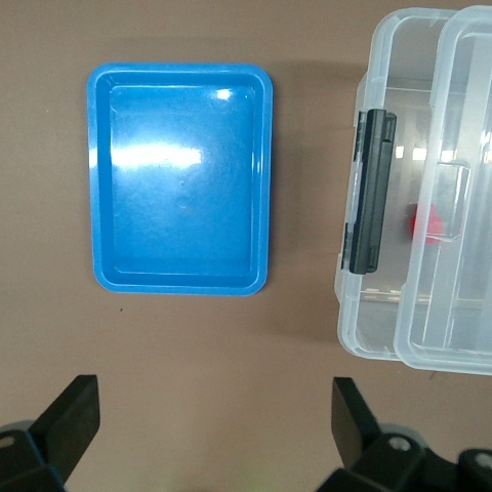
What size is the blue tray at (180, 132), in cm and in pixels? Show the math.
Physical size ≈ 32.5 cm
Edges: (177, 292), (180, 64)
Apparent size = sqrt((180 - 177)^2 + (292 - 64)^2) = 228 px
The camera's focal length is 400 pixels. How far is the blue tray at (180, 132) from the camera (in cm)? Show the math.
Depth = focal length * physical size / apparent size = 400 * 32.5 / 228 = 57.0 cm
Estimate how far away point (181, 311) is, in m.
0.64
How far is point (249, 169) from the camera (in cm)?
59.7
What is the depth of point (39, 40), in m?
0.57
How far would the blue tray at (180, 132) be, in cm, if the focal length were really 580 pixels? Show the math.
Depth = focal length * physical size / apparent size = 580 * 32.5 / 228 = 82.7 cm
